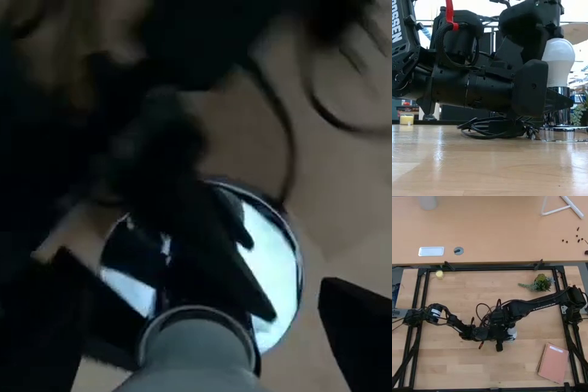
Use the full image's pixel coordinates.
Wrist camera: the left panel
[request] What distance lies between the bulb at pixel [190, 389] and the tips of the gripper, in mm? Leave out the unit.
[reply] 39
